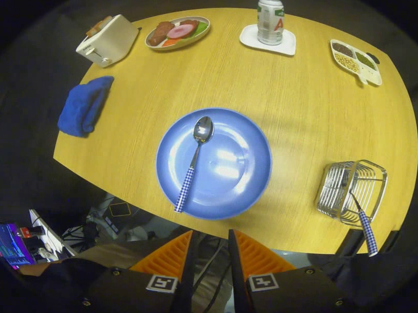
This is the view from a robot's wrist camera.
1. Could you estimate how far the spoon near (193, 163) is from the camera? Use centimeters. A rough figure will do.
~30 centimeters
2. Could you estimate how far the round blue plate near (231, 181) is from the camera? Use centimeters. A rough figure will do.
~29 centimeters
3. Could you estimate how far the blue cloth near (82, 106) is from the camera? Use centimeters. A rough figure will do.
~33 centimeters
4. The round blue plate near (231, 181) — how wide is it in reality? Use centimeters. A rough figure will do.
~20 centimeters
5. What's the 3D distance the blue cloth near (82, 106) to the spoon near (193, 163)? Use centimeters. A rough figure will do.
~36 centimeters
